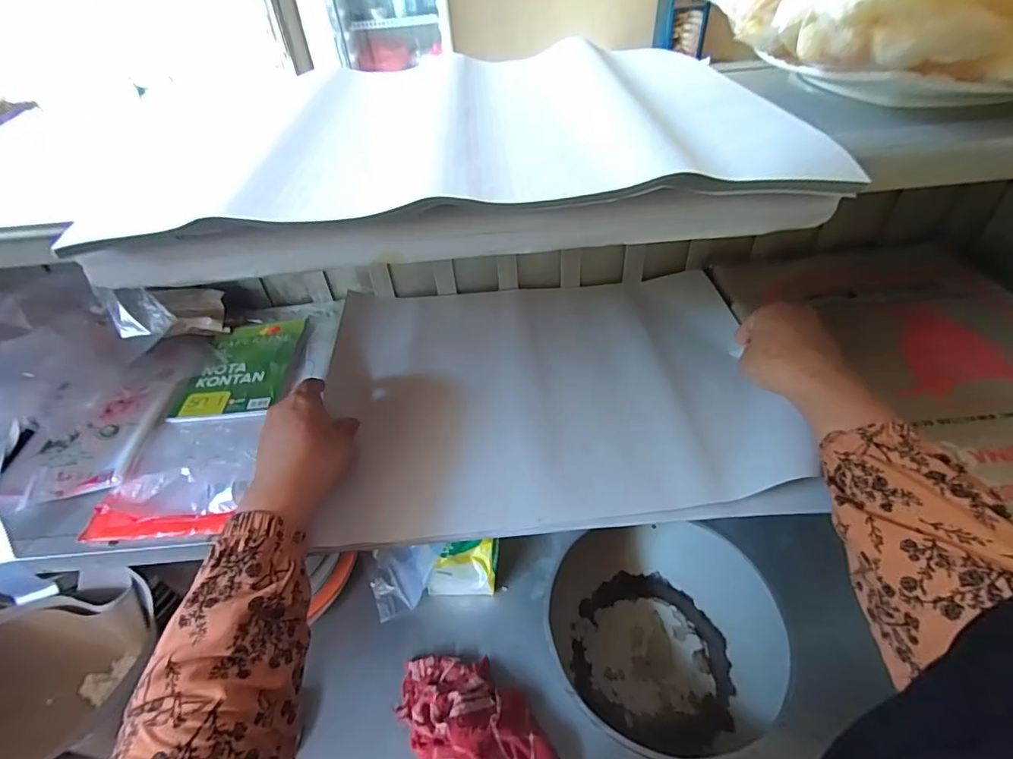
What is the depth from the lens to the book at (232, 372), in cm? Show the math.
Edges: (167, 418), (306, 320)
True size across the view ≈ 19.1 cm
Size in the image = √((306 - 167)² + (418 - 320)²) = 170 px
Focal length ≈ 490 px
Depth = focal length · true size / size in the image = 490 · 19.1 / 170 = 55.1 cm
